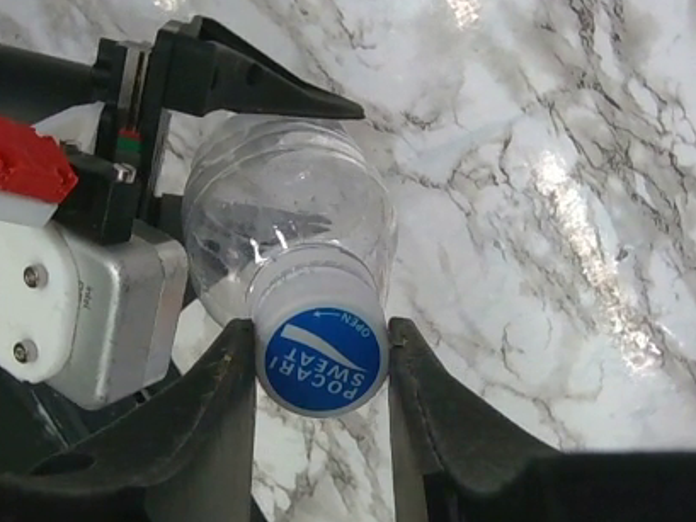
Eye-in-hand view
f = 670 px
<question>the depth at point x=438, y=259? (in centimeters)</question>
<answer>38.8</answer>
<question>Which is the closer of the two, point x=319, y=473 or point x=242, y=347?</question>
<answer>point x=242, y=347</answer>
<question>Tell me how far it is between point x=242, y=347 and point x=319, y=473. (in centimeters)</question>
<answer>33.5</answer>
<question>Tell me how far into the scene point x=288, y=414 sits, measured from the camera. (in centimeters)</question>
<answer>42.6</answer>
<question>How far from point x=494, y=113 is point x=251, y=29? (in centimeters)</question>
<answer>14.2</answer>
<question>How far is point x=494, y=113 from where the picture was taken? (in centimeters)</question>
<answer>36.3</answer>
<question>Can you tell how far point x=251, y=29 is from the camera? (in centimeters)</question>
<answer>36.8</answer>
